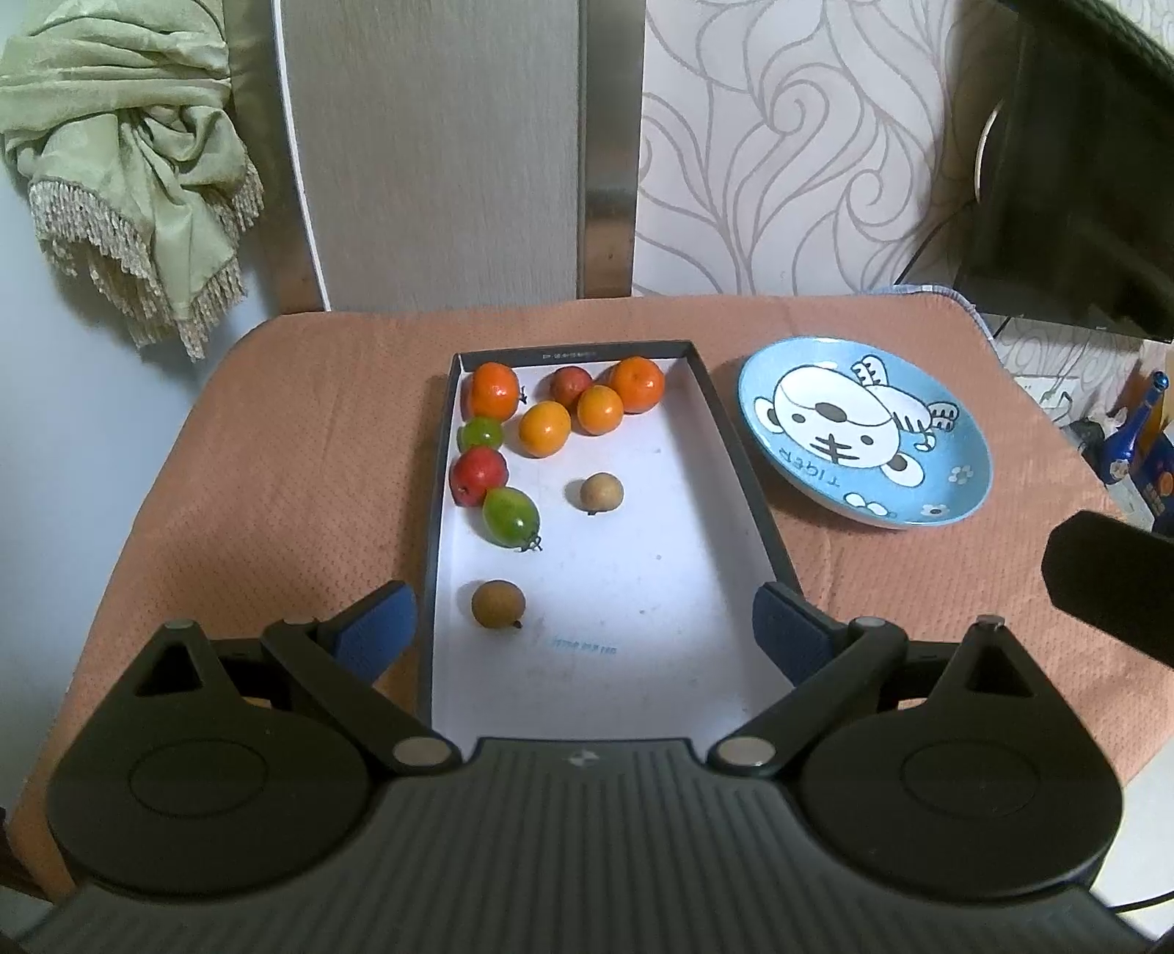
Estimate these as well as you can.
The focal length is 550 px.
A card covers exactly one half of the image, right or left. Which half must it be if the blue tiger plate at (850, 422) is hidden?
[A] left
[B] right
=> B
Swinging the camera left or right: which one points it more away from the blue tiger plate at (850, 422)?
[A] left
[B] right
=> A
